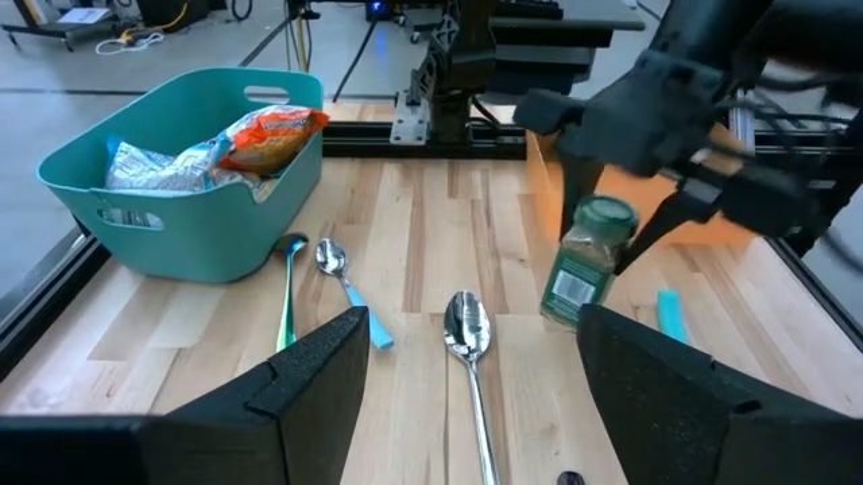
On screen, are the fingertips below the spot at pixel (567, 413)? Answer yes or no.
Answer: no
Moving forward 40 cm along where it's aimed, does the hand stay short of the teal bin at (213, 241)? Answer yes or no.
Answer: no
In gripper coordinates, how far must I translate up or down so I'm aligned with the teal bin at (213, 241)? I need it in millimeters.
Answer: down: 73 mm
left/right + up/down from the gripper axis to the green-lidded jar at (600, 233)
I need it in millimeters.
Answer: right: 110 mm and down: 45 mm
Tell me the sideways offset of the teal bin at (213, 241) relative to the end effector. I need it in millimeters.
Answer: left: 208 mm
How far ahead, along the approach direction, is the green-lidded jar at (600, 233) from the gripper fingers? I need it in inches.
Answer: approx. 8.2 in
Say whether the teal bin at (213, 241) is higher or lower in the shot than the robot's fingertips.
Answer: higher
